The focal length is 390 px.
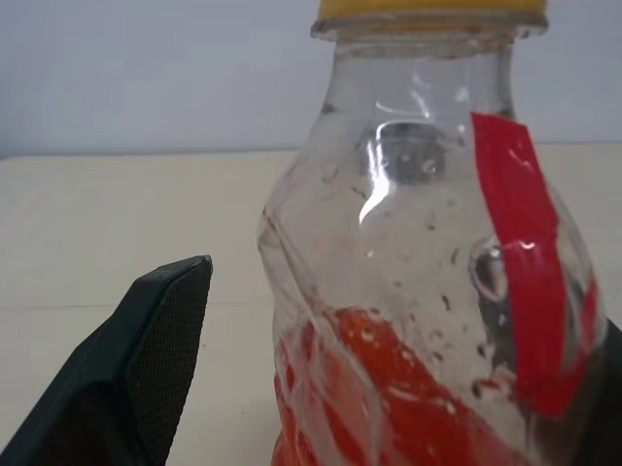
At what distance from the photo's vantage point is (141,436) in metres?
0.062

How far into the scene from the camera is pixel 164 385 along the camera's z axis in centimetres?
7.0

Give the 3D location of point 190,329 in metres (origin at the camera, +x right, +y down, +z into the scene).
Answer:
(-0.027, 0.021, 0.084)

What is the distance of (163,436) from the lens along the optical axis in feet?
0.227

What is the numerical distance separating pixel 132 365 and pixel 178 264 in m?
0.034

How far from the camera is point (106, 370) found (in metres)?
0.058

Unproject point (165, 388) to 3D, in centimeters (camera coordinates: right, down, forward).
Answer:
(-2.7, 2.8, 7.0)

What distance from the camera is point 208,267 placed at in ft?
0.324

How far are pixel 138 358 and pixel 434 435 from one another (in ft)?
0.156

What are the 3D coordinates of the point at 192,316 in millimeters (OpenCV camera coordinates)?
(-27, 19, 86)

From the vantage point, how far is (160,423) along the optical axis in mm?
68

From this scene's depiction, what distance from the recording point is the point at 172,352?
2.89 inches

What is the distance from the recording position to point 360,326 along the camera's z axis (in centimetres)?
8.2

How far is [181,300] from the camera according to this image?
79 millimetres
